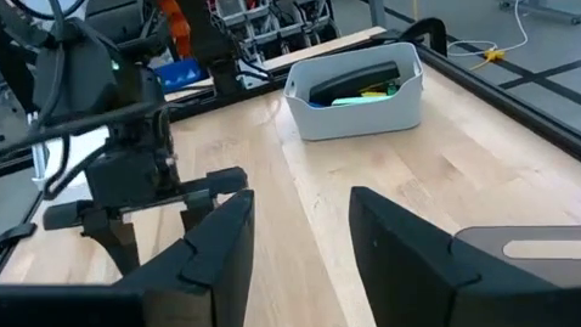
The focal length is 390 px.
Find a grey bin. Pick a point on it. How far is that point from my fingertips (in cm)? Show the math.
Where the fingertips would meet: at (301, 202), depth ≈ 10.9 cm
Grey bin: at (391, 114), depth ≈ 54.7 cm
Forward = object depth - fingertip depth = 54.7 - 10.9 = 43.8 cm
Right of the fingertips ≈ 16.9 cm
Down from the fingertips ≈ -4.7 cm
Straight-line distance = √(forward² + right² + down²) = √(43.8² + 16.9² + (-4.7)²) = 47.2 cm
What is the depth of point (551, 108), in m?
1.88
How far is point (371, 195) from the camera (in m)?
0.10
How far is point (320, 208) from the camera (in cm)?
47.3
